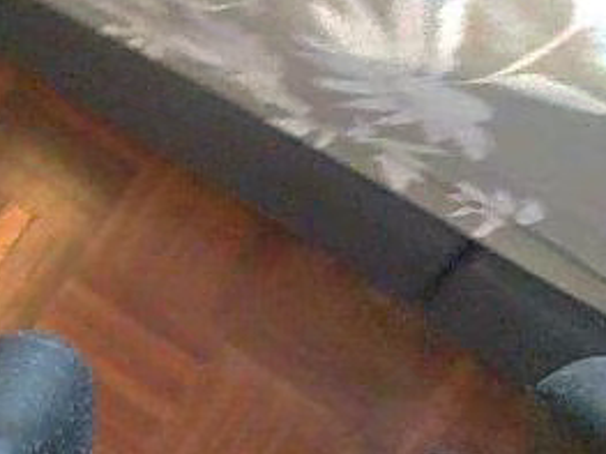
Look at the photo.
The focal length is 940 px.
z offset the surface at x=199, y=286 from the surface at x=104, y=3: 25.5cm.
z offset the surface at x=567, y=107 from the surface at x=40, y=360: 23.7cm.
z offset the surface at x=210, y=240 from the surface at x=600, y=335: 24.6cm.
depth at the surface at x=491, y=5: 32.2cm.
